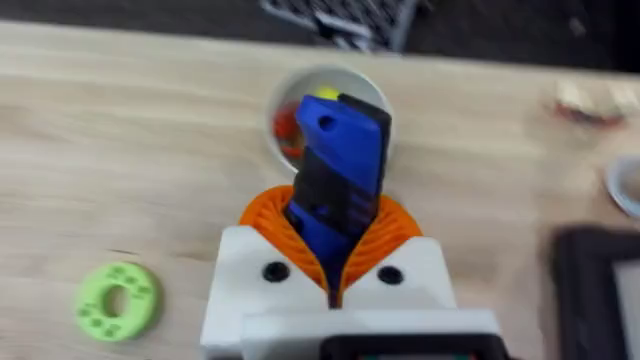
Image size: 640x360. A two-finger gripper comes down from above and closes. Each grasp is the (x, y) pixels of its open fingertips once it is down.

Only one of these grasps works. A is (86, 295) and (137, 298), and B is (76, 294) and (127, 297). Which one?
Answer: B

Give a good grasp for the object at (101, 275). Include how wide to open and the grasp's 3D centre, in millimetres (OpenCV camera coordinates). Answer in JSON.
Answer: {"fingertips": [[122, 297], [125, 254]], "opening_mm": 52, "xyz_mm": [-247, 125, 450]}

